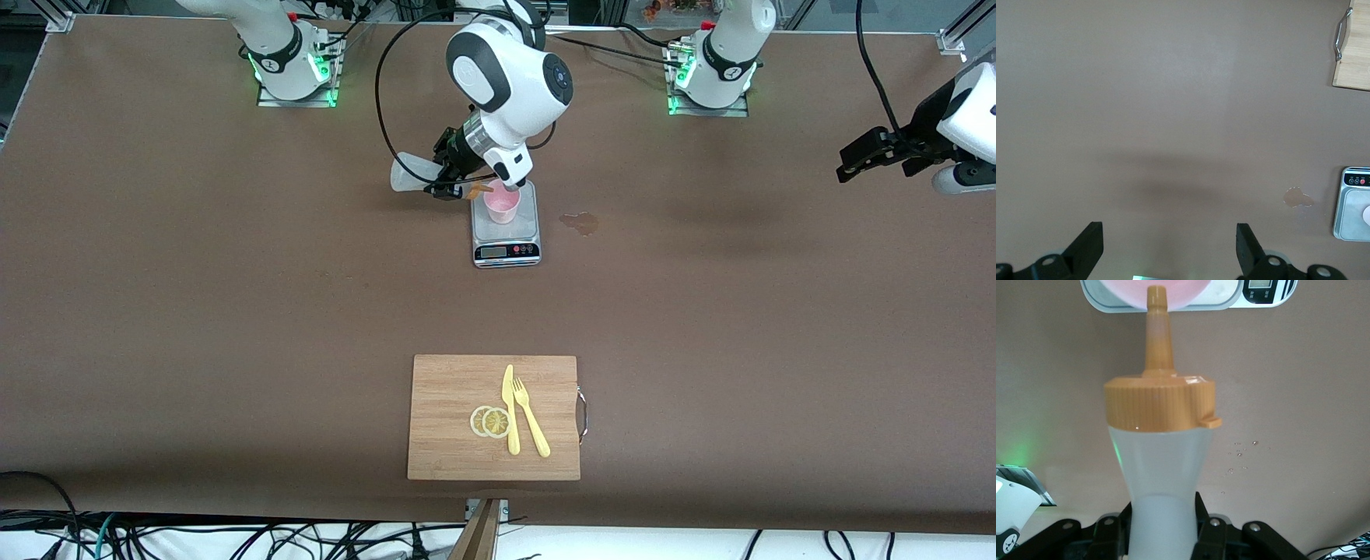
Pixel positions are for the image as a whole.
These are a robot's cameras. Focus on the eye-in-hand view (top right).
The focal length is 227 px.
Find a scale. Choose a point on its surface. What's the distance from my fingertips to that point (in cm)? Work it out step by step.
Where the fingertips would meet: at (1170, 227), depth ≈ 16.4 cm
Scale: at (1353, 204), depth ≈ 57.5 cm
Forward = object depth − fingertip depth = 57.5 − 16.4 = 41.1 cm
Right of the fingertips ≈ 44.2 cm
Down from the fingertips ≈ 9.7 cm
Straight-line distance = √(forward² + right² + down²) = √(41.1² + 44.2² + 9.7²) = 61.1 cm
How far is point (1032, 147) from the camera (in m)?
0.591
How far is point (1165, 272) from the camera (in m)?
0.652
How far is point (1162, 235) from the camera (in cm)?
63.2
